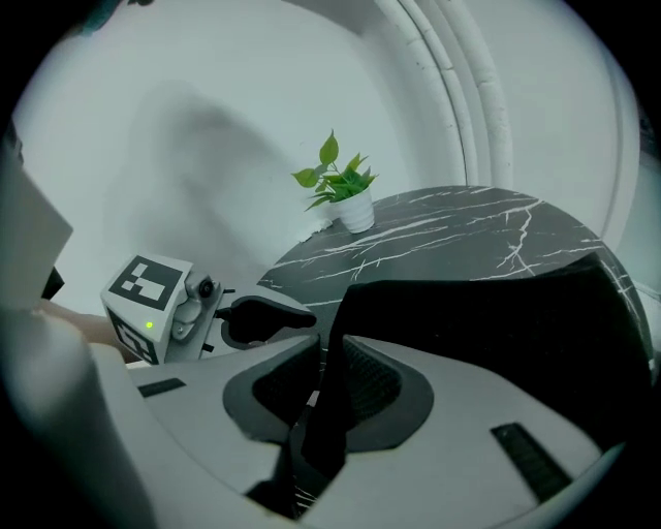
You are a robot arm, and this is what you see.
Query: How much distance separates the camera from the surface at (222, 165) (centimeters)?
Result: 34.8 cm
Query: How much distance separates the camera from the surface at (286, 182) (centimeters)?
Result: 45.8 cm
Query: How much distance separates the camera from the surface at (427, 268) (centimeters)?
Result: 21.7 cm
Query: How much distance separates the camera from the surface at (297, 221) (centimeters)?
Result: 51.5 cm
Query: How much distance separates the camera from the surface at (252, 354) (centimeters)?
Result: 6.8 cm
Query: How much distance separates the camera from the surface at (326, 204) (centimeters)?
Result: 54.8 cm
